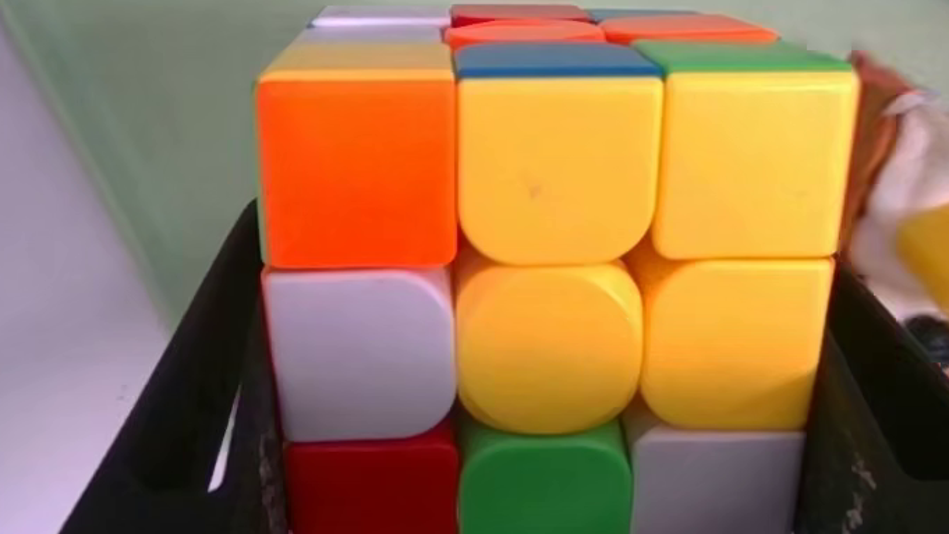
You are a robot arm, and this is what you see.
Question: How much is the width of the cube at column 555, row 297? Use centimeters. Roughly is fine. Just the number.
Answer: 2

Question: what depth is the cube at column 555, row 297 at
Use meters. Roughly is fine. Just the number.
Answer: 0.10

